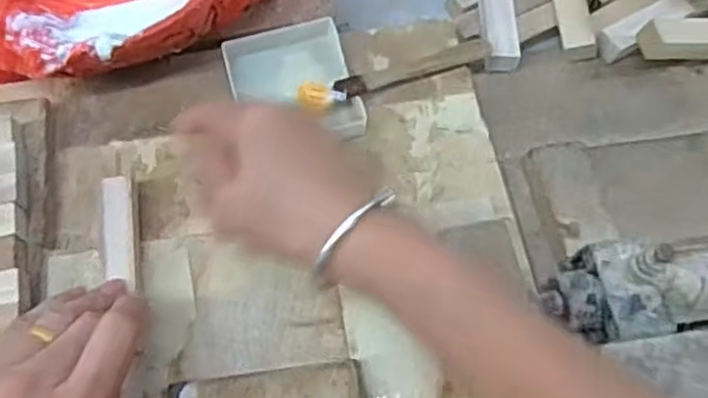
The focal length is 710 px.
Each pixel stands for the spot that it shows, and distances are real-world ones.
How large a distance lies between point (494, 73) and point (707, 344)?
0.192 m

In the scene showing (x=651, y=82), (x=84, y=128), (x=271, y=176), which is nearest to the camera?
(x=271, y=176)

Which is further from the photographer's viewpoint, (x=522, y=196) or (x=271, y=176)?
(x=522, y=196)

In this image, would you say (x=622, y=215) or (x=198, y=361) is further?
(x=622, y=215)

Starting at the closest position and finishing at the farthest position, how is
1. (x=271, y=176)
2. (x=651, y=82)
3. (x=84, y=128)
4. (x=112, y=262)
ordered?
(x=271, y=176)
(x=112, y=262)
(x=84, y=128)
(x=651, y=82)

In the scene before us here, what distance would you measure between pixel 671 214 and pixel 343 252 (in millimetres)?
214

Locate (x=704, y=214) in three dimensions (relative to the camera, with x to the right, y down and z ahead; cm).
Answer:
(18.9, 0.6, 42.4)

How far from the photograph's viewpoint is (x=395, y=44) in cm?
44.2

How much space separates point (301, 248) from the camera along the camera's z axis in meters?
0.310

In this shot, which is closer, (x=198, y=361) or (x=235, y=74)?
(x=198, y=361)

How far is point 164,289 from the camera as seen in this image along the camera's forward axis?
0.377 metres

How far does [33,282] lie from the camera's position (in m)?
0.362

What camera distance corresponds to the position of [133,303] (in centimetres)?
32.1

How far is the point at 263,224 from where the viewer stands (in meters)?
0.308

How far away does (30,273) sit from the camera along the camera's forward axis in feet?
1.182

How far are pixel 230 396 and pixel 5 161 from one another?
0.168 m

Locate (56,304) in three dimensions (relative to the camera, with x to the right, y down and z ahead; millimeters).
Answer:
(-139, 49, 323)

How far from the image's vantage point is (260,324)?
1.246 feet

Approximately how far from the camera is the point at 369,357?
1.238 ft

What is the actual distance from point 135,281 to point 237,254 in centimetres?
5.6

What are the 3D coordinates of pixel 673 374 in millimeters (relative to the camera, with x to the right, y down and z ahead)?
(146, 80, 370)

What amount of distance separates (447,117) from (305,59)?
9.2 cm

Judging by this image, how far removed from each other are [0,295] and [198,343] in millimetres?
102
